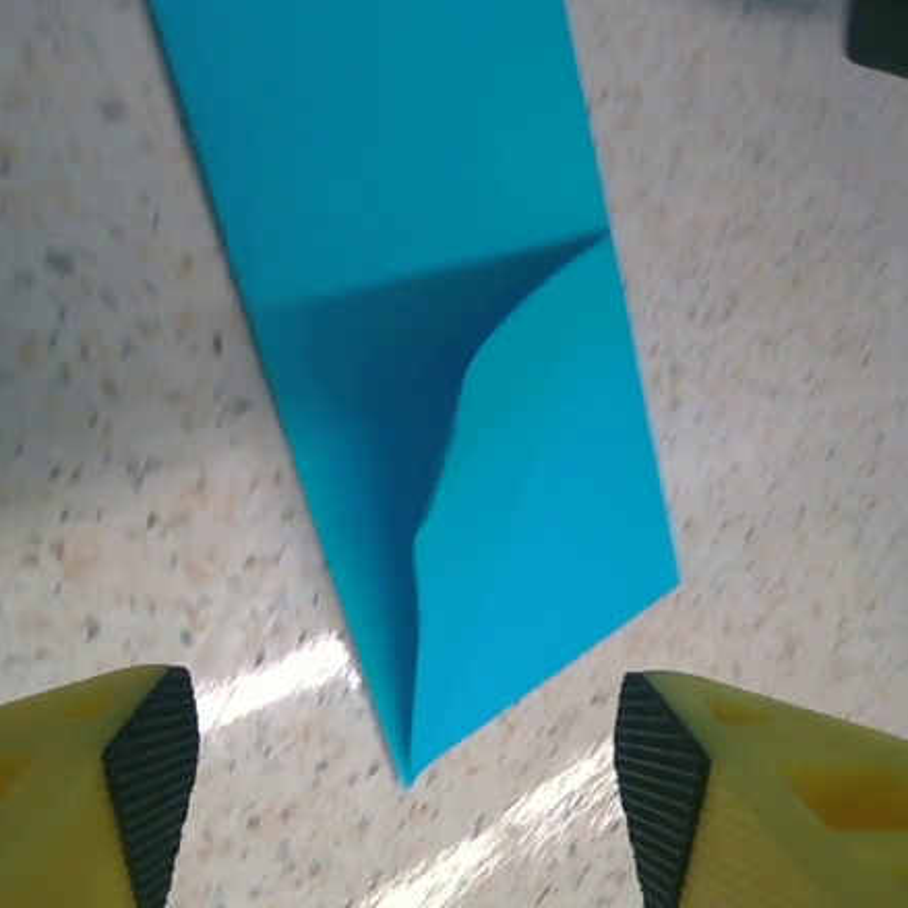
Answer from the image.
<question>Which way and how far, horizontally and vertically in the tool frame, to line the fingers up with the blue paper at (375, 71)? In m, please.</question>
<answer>left by 0.007 / up by 0.061</answer>
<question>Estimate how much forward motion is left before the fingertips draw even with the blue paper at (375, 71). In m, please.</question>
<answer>0.102</answer>
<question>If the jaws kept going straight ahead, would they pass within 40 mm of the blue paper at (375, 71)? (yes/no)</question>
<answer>no</answer>
